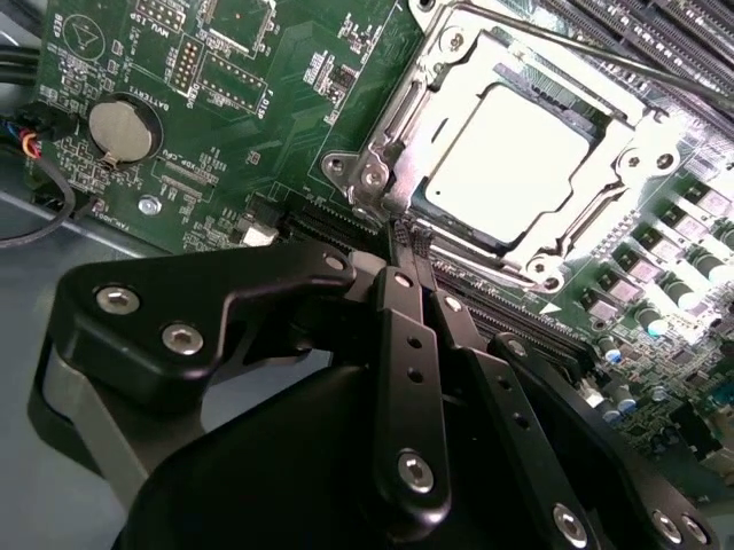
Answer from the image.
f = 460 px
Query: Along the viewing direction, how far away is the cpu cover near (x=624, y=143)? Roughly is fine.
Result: 14 cm
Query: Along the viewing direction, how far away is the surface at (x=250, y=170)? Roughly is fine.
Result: 16 cm
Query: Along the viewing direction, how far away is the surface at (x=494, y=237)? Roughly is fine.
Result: 16 cm
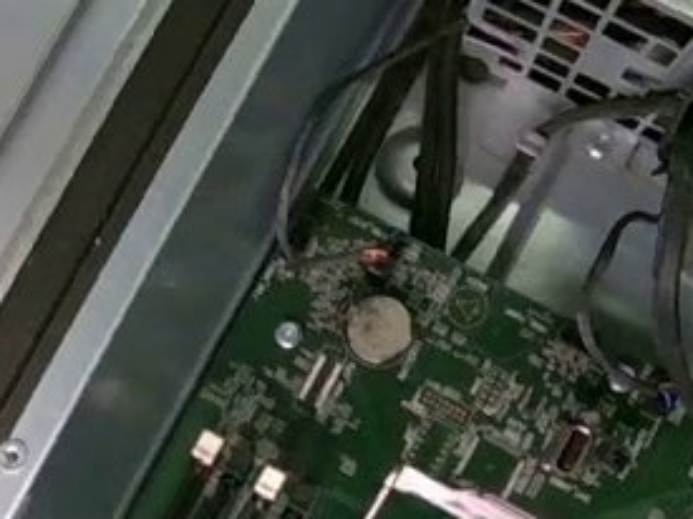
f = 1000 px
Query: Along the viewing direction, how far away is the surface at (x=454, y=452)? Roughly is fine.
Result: 30 cm
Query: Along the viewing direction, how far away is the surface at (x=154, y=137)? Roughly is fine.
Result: 16 cm
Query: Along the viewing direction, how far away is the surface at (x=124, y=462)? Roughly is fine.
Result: 27 cm
